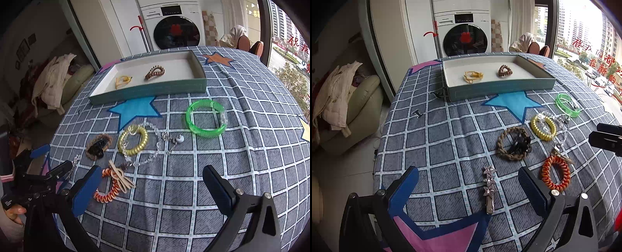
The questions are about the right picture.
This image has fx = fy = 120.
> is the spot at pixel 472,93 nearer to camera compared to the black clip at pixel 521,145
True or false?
False
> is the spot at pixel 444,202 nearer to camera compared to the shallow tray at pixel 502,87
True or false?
True
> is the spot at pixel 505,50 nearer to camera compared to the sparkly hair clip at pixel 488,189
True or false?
False
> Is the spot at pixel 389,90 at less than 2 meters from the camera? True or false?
True
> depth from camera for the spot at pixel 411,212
About 11.7 centimeters.
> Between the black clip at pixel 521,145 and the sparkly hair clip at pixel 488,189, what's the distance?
Estimated: 7.2 centimeters.
